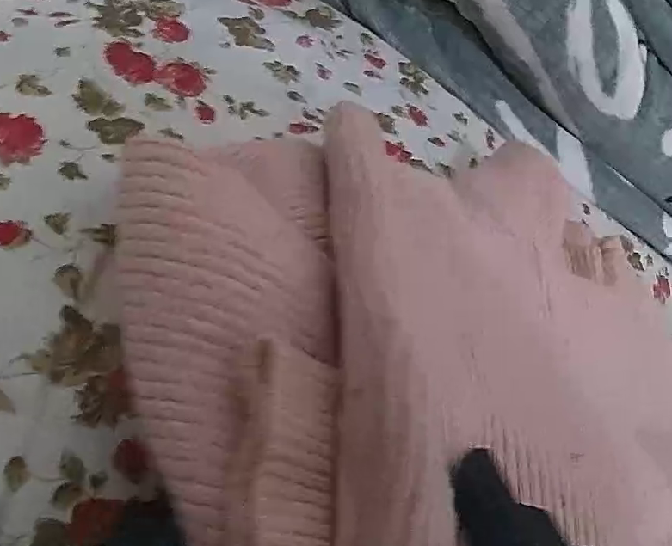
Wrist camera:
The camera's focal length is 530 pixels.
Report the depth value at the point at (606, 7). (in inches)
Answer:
10.2
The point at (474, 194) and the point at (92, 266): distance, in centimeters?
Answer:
15.3
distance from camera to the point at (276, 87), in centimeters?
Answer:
21.4
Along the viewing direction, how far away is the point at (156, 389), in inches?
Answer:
3.6
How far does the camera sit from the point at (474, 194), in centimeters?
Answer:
21.5
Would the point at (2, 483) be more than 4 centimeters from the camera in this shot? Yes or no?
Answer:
Yes.
